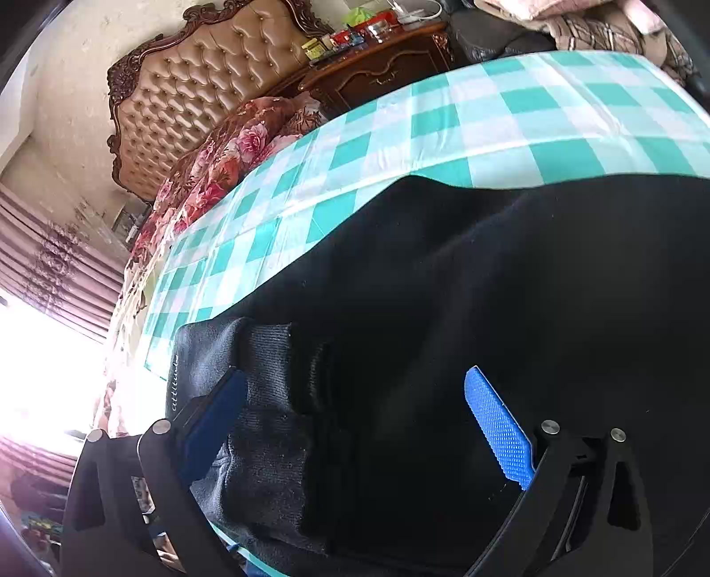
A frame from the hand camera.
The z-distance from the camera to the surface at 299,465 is 124 millimeters.
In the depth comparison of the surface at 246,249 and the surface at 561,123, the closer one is the surface at 561,123.
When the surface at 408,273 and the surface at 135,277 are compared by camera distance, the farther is the surface at 135,277.
